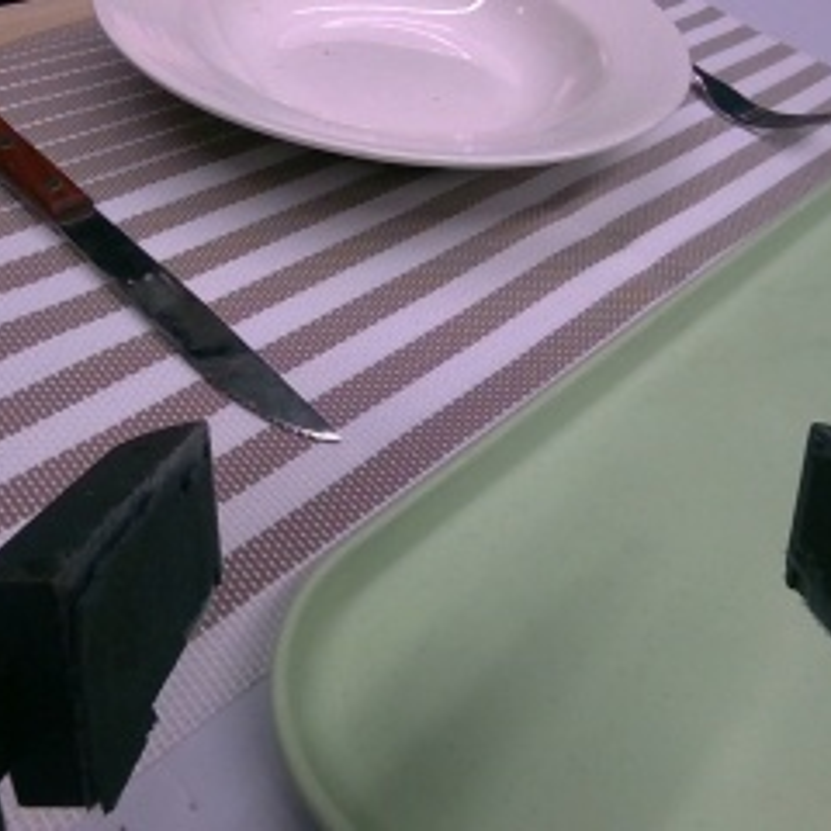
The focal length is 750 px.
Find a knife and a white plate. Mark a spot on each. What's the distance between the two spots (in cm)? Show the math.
Knife: pixel (188, 320), depth ≈ 19.8 cm
White plate: pixel (417, 81), depth ≈ 28.7 cm
Gap in the image plane ≈ 11.8 cm
Depth gap = 28.7 - 19.8 = 8.9 cm
Straight-line distance = √(gap in the image plane² + depth gap²) = √(11.8² + 8.9²) = 14.8 cm
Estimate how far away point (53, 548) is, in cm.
6.6
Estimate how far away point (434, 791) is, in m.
0.133
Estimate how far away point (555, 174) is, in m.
0.273
